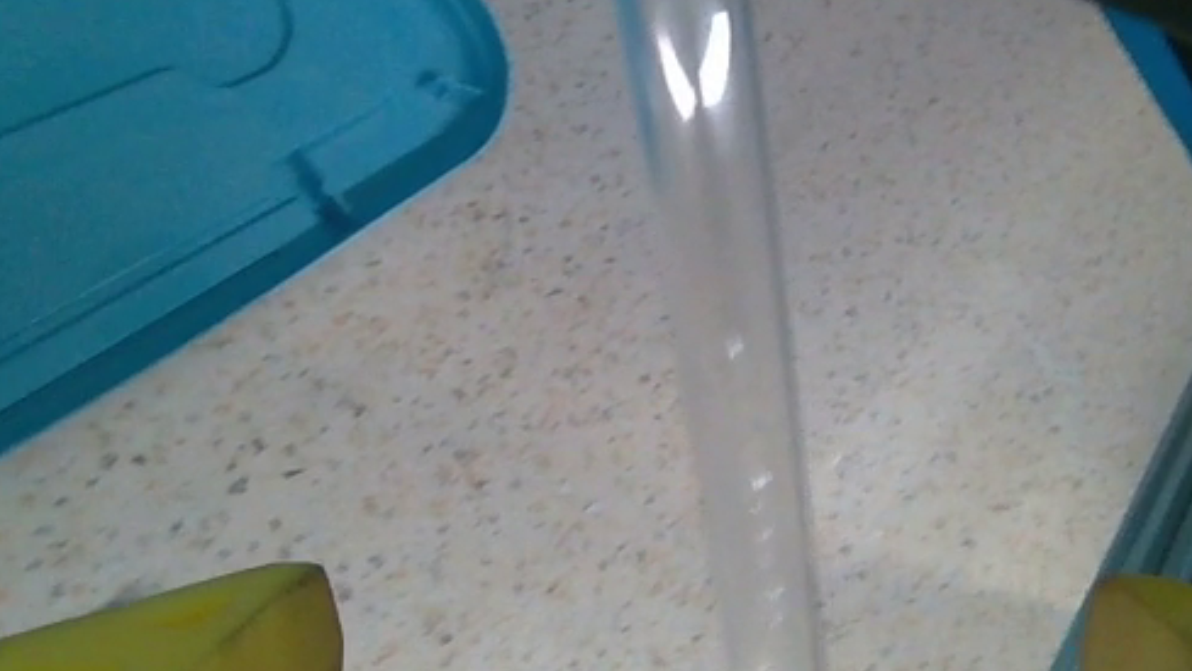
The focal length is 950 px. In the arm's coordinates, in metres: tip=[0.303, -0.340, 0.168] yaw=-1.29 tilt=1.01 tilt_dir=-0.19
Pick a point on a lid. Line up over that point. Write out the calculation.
Lid: pixel (203, 45)
Where the gripper would land: (307, 635)
Offset right in the picture ~ -0.048 m
Offset up in the picture ~ 0.133 m
Picture right, in the arm's axes = (cos(yaw), sin(yaw)) = (cos(-1.29), sin(-1.29)) = (0.277, -0.961)
Picture up, in the arm's axes = (-sin(yaw), cos(yaw)) = (0.961, 0.277)
Move = offset right * picture right + offset up * picture up = -0.048 * (0.277, -0.961) + 0.133 * (0.961, 0.277) = (0.115, 0.083) m
Target = tip + move = (0.303, -0.340) + (0.115, 0.083) = (0.418, -0.257) m
Length of the move = sqrt(0.115**2 + 0.083**2) = 0.142 m
Lined up before the move (within 0.02 m)? 0.142 >= 0.02, so no
